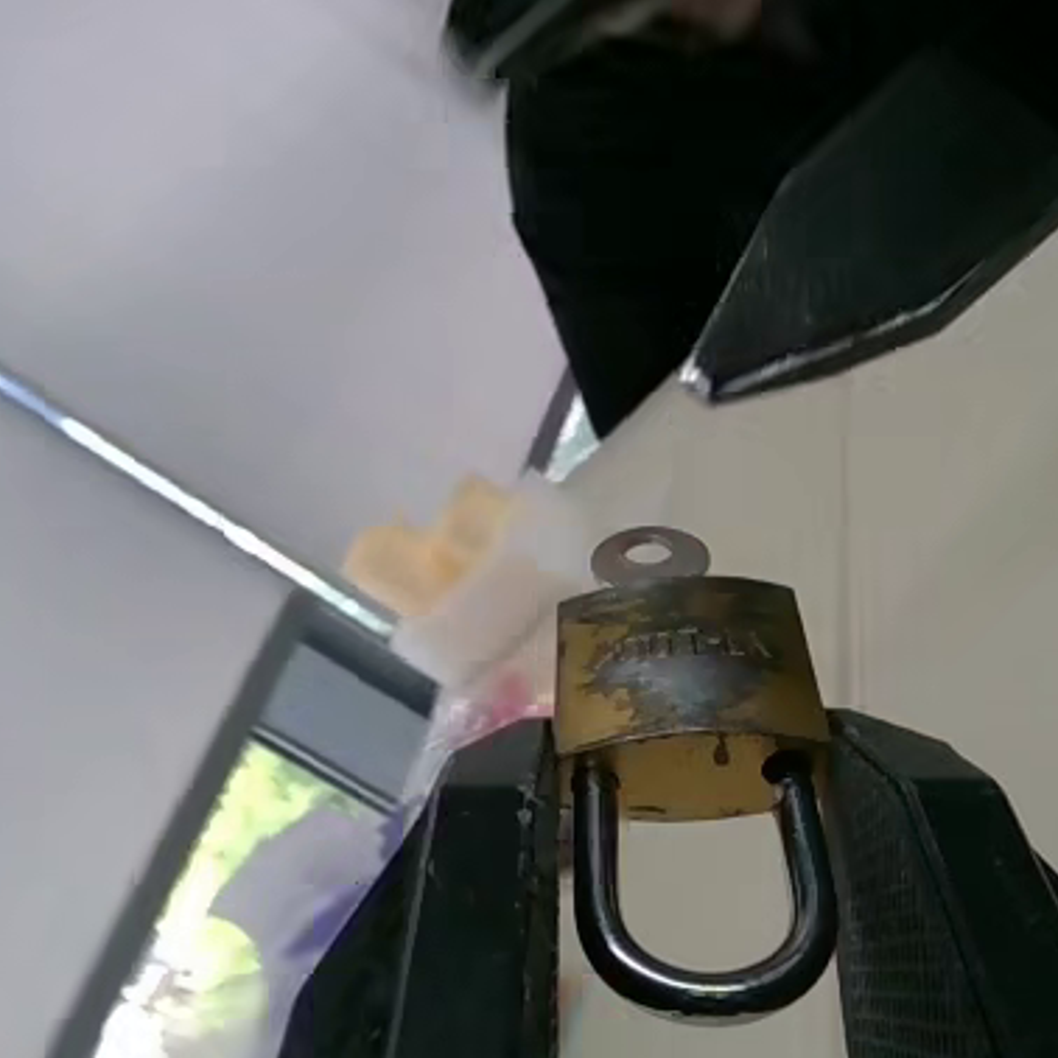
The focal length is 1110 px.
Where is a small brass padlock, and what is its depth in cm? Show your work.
Pixel: (689, 709)
Endpoints: (570, 776), (822, 768)
Size in pixels = √((822 − 570)² + (776 − 768)²) = 252 px
True size ≈ 2.2 cm
Distance from the camera = focal length × true size / size in pixels = 1110 × 2.2 / 252 = 9.7 cm
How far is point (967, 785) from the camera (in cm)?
7.8
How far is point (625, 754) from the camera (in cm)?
9.6
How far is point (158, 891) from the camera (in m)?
0.767
